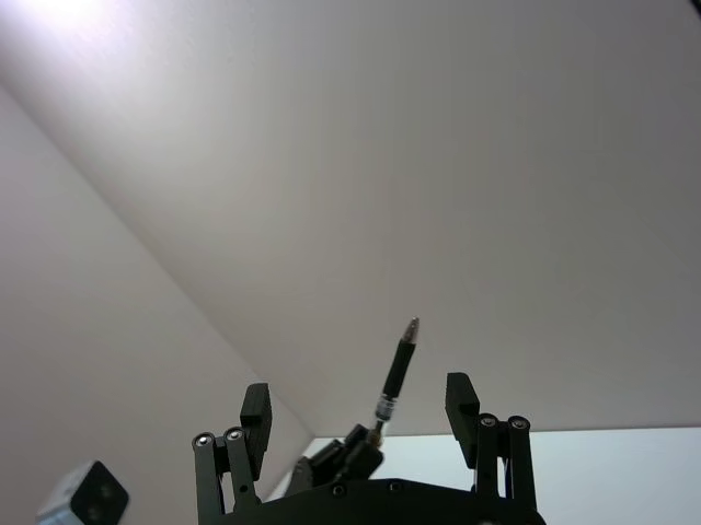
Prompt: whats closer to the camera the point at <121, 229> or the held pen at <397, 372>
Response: The held pen at <397, 372>

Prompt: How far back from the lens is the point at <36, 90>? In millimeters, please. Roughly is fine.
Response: 844 millimetres

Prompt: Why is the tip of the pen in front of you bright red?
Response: The pen's tip isn't red; it is silver-coloured.

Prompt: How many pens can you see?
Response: One

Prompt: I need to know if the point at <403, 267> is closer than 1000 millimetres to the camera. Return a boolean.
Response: True

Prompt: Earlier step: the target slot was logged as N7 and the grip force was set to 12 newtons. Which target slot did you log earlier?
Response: Slot N7

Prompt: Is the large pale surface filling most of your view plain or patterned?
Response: Plain

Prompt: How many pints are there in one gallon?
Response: 8 pints

